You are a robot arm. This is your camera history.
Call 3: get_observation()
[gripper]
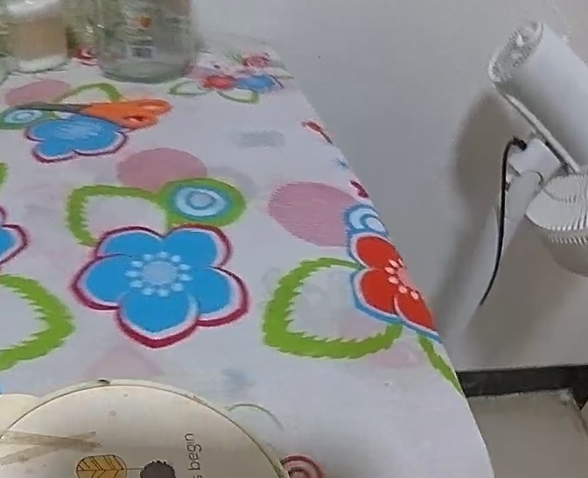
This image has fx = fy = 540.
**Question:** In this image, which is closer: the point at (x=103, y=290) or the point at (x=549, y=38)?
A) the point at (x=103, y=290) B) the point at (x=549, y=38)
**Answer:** A)

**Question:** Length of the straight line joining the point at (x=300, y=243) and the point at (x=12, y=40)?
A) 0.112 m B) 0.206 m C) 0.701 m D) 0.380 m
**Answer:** D)

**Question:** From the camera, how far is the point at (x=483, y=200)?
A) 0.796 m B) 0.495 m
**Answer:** A)

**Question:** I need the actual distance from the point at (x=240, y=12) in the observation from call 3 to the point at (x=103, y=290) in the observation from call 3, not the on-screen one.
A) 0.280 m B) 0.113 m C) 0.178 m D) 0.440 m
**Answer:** D)

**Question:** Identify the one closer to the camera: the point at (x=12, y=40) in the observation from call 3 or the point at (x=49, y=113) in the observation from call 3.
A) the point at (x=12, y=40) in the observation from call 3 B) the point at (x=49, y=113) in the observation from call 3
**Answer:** B)

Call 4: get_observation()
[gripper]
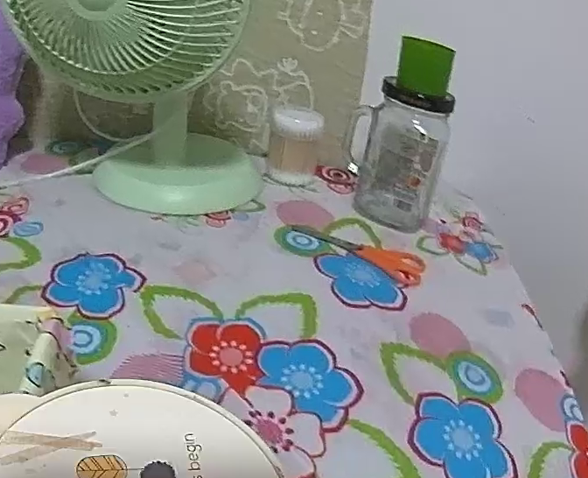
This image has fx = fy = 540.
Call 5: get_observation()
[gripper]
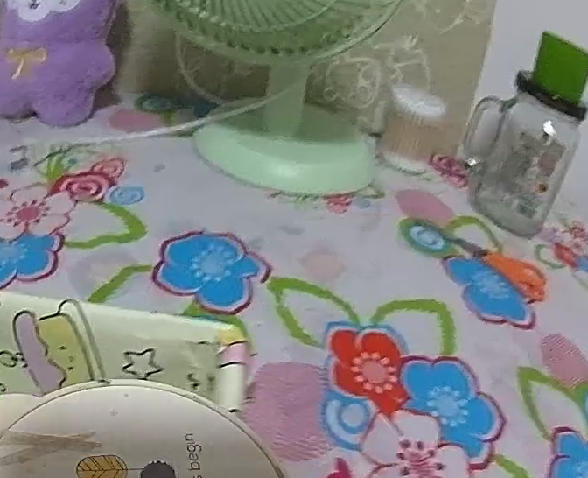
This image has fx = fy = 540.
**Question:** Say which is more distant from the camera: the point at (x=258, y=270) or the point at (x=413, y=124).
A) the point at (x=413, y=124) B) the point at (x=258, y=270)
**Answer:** A)

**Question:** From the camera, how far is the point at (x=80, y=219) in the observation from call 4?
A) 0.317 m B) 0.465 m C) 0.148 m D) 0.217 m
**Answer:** B)

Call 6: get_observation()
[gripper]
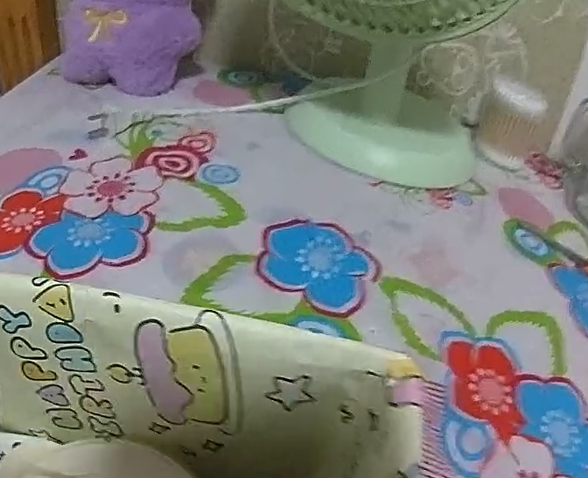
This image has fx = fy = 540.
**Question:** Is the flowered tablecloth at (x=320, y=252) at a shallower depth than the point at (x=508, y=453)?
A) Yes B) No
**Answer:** B)

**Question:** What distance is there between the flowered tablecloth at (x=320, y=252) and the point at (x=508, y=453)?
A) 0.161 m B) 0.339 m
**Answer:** A)

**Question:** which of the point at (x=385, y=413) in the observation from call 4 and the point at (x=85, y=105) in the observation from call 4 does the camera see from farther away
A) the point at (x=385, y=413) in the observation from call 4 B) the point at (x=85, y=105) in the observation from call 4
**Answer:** B)

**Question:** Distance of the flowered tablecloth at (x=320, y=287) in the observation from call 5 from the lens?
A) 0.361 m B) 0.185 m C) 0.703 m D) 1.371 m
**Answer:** A)

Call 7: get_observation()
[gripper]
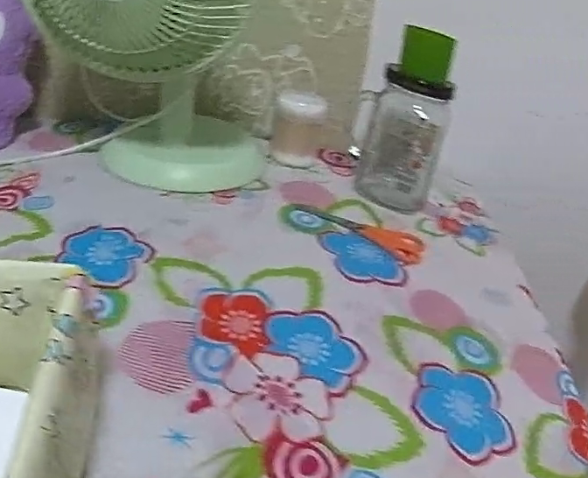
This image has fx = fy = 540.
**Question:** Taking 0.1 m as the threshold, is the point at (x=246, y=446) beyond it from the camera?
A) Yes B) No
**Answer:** A)

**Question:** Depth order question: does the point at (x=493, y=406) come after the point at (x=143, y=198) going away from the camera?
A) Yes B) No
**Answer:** B)

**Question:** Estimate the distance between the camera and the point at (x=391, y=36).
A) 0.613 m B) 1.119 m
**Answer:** A)

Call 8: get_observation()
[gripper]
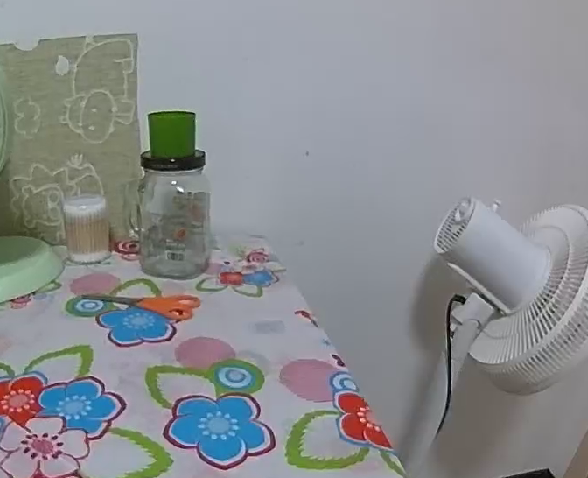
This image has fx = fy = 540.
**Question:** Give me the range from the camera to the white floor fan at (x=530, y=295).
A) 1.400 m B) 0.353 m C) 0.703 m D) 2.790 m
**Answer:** C)

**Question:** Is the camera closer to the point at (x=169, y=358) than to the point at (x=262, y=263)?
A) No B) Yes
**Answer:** B)

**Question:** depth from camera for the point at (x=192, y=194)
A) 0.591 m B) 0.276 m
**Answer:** A)

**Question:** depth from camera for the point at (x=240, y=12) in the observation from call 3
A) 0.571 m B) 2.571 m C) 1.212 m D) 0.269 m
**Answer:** A)

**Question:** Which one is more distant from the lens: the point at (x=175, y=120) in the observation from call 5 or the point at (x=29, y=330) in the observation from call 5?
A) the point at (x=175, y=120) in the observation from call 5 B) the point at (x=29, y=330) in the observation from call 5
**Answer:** A)

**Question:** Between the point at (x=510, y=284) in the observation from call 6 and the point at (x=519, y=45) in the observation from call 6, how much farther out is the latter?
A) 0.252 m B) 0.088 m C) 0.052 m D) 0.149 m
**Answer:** D)

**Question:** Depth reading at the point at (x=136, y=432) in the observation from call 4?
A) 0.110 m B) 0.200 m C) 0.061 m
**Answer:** A)

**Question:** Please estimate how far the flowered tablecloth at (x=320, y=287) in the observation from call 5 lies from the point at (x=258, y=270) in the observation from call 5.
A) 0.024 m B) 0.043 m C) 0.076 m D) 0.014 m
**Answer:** B)

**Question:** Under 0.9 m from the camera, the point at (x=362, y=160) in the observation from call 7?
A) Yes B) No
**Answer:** A)

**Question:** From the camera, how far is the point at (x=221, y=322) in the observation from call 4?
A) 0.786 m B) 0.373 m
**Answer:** B)

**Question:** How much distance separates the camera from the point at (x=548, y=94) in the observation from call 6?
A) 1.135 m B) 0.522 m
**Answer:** B)

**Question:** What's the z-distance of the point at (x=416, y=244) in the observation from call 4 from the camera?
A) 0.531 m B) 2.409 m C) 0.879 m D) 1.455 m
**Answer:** A)

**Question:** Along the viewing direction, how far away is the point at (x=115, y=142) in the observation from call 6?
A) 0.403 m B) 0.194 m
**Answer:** A)

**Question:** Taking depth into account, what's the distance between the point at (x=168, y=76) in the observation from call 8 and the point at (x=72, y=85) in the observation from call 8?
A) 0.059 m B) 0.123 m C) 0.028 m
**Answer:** B)

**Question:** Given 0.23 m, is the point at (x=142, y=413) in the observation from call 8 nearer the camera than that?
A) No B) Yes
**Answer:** A)

